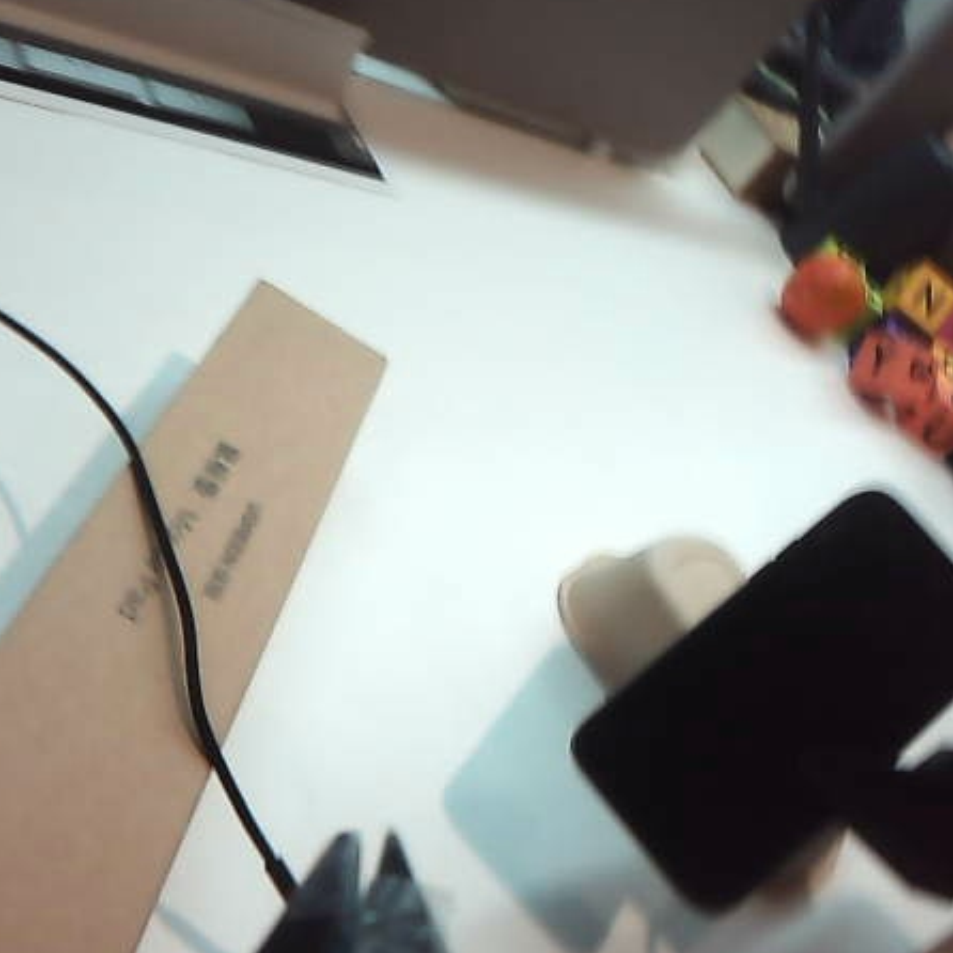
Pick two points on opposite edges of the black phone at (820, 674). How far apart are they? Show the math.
Real size: about 15.9 cm
Edge pixels: (634, 835), (951, 562)
Size in the image = sqrt((951 - 634)^2 + (835 - 562)^2) = 418 px
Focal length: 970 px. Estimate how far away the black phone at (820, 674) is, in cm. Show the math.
Distance = focal length * real size / size in the image = 970 * 15.9 / 418 = 36.9 cm
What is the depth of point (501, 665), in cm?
44.6
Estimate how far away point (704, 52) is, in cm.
89.3
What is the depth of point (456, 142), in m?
0.803
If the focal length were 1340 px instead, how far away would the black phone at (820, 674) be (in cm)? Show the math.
Distance = focal length * real size / size in the image = 1340 * 15.9 / 418 = 51.0 cm
